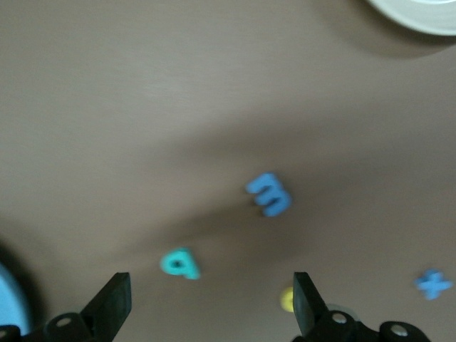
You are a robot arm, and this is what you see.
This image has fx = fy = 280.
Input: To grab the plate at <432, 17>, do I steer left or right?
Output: right
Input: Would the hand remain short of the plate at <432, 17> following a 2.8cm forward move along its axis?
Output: yes
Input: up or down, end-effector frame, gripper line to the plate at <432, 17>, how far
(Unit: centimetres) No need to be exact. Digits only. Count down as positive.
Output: -18
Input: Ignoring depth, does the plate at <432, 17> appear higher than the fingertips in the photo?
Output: yes
